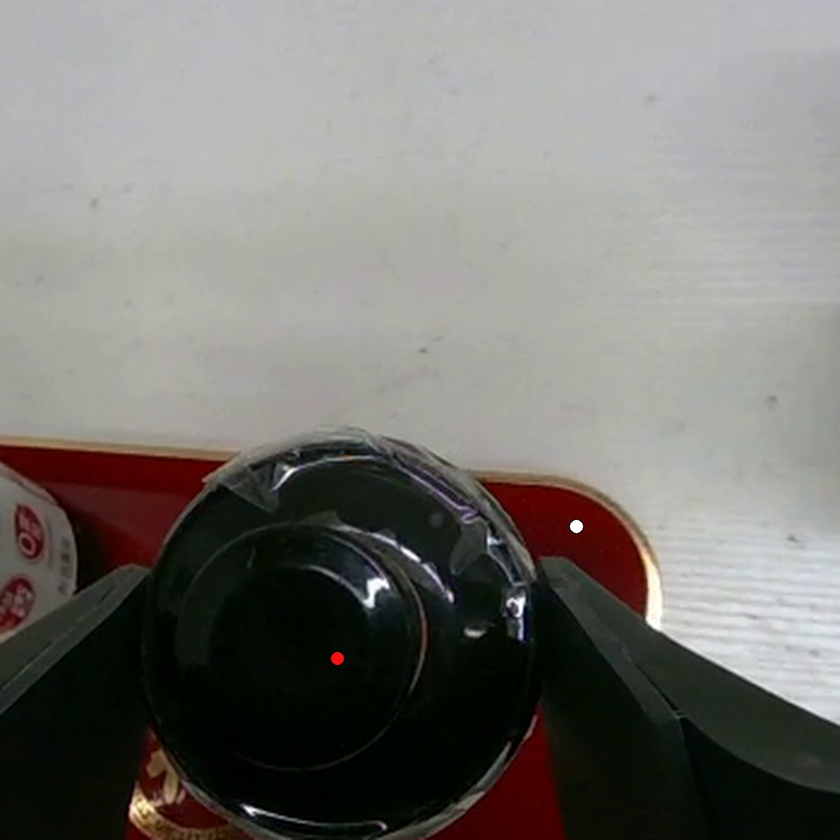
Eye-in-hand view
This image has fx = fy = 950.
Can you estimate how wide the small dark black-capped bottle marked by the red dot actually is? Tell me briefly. Approximately 5.7cm.
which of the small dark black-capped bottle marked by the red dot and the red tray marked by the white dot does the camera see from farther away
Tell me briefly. I'd go with the red tray.
